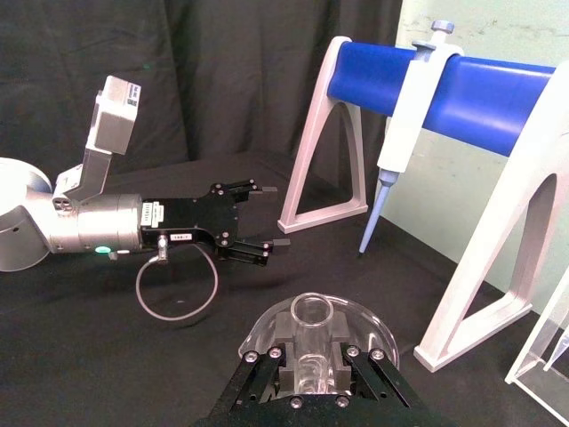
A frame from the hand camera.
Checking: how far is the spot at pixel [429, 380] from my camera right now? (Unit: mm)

332

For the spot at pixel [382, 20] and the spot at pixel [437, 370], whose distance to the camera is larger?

spot at pixel [382, 20]

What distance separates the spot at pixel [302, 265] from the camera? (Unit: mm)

480

